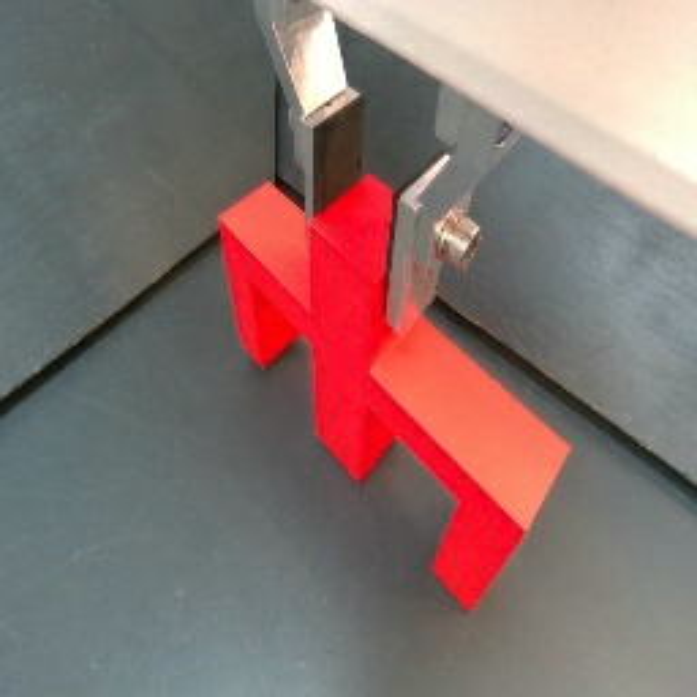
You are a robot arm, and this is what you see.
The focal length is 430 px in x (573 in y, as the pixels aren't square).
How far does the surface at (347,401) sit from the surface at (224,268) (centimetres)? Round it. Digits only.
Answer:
15
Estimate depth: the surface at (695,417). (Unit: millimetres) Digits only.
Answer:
198
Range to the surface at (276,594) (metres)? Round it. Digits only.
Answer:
0.18
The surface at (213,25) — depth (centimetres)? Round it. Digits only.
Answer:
30
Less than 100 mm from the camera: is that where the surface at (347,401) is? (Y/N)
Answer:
N
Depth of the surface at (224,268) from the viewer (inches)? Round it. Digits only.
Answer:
11
